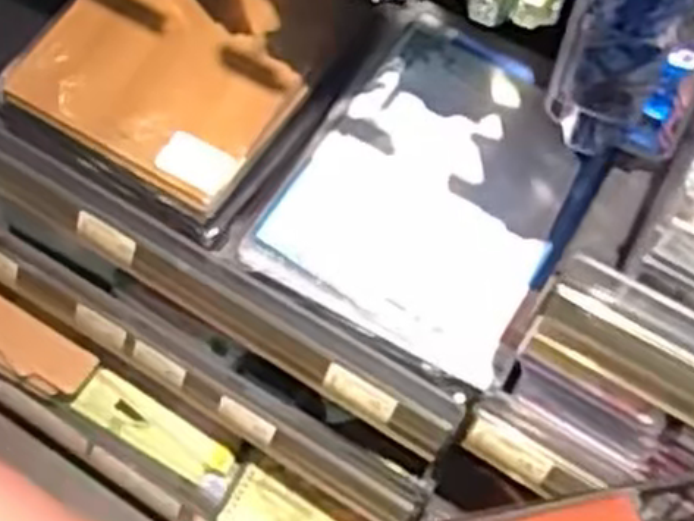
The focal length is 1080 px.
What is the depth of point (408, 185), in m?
0.973
